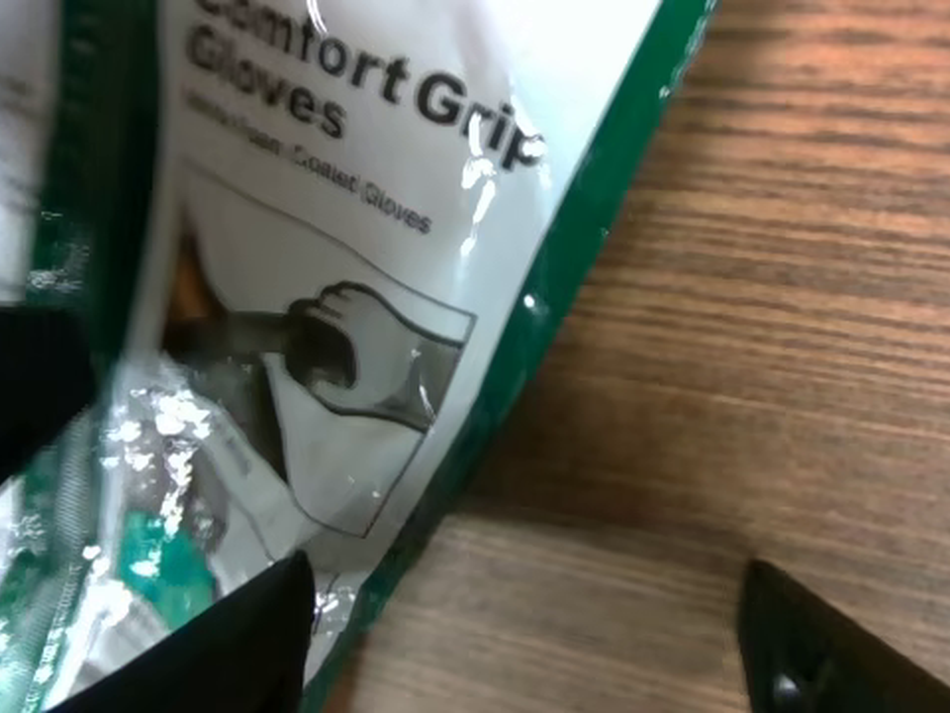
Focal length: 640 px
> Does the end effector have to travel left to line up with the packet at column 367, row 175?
yes
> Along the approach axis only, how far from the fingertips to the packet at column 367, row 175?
Roughly 18 mm.
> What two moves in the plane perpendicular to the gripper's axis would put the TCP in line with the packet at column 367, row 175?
22 mm to the left, 57 mm up.
